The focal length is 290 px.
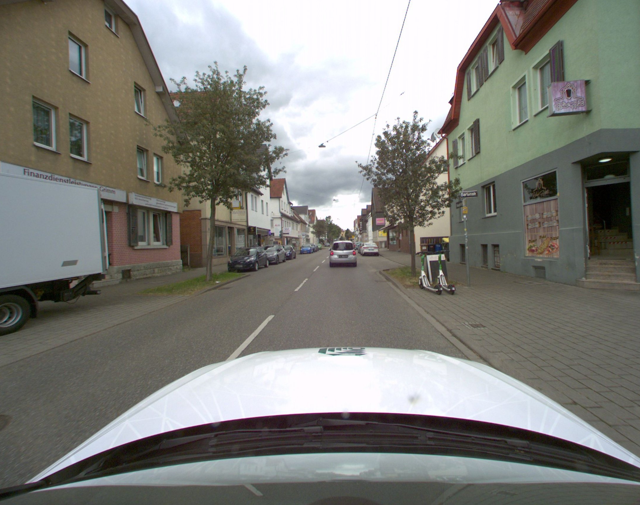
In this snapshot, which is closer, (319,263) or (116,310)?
(116,310)

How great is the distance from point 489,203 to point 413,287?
6.56m

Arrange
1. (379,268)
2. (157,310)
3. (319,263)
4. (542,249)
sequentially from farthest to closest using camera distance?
(319,263) → (379,268) → (542,249) → (157,310)

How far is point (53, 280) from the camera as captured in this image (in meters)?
6.59

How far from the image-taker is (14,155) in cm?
869

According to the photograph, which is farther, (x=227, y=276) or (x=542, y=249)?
(x=227, y=276)

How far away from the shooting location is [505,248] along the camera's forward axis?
10.8 metres

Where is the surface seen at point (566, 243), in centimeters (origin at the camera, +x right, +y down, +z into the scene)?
(710, -25, 776)

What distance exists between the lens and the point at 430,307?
20.7 ft

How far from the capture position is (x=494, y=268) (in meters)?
11.8

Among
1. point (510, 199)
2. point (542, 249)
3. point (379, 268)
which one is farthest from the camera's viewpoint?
point (379, 268)

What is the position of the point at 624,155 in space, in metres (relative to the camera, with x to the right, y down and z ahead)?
(7.99, -2.51, 6.86)

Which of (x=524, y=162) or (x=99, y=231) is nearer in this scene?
(x=99, y=231)

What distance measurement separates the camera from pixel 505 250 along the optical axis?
10893 mm

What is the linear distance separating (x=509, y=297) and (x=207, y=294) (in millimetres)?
8873

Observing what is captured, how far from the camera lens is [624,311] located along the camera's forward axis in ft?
16.9

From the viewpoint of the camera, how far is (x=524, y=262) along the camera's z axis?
969 centimetres

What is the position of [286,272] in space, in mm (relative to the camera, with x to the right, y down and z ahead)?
(-1768, 1044, 15764)

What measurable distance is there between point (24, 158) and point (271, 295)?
8345mm

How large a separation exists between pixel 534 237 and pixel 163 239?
662 inches

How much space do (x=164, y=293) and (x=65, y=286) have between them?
2696mm

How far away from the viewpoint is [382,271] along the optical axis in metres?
13.4

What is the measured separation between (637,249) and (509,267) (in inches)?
163
